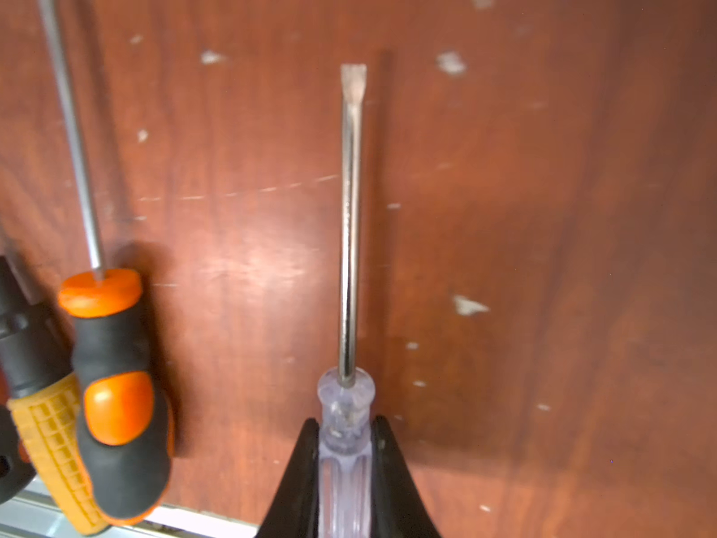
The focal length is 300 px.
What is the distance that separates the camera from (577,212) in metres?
0.073

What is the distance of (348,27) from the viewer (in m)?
0.066

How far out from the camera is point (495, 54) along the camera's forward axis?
0.212 feet

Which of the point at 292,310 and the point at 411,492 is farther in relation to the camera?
the point at 292,310

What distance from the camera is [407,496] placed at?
0.061 m

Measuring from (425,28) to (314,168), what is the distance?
0.038 metres

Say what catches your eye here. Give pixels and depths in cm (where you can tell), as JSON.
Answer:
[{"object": "orange-handled driver", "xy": [118, 372], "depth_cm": 8.5}, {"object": "flat-blade screwdriver", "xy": [349, 233]}]

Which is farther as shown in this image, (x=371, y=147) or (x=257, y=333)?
(x=257, y=333)

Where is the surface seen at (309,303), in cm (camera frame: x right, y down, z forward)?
(-1.5, 0.9, 8.9)

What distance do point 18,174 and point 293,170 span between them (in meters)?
0.086

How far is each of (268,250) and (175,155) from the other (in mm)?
34

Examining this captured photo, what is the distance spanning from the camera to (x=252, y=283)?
0.089 metres

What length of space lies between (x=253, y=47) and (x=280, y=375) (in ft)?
0.283

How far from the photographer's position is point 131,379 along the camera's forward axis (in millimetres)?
88

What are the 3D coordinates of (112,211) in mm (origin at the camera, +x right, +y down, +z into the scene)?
(-73, -16, 87)

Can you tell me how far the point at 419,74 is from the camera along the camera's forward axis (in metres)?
0.067

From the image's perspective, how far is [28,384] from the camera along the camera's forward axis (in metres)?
0.093
